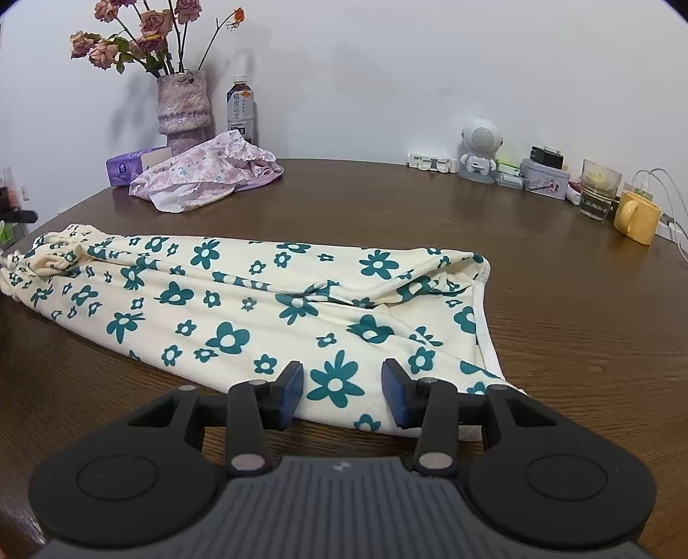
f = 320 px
Prompt: What's the distance to the surface at 289,89 from the camera position, in millimetres? A rough figure will do. Format: JSON
Response: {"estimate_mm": 624}

Prompt: i need the depth for the surface at 296,431
Give it in millimetres. A rough figure will do. Format: JSON
Response: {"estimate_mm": 145}

Prompt: Estimate the distance from the camera to the surface at 340,144. Give it in millimetres. A rough figure will do. Format: JSON
Response: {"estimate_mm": 678}

Prompt: how much deeper in the frame is the surface at 501,155 than the surface at 250,339
Give it in millimetres. A rough figure will do. Format: JSON
Response: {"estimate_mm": 426}

Prompt: Say whether the surface at 517,59 sits closer to the lens than the surface at 496,490 does. Format: JSON
Response: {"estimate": false}

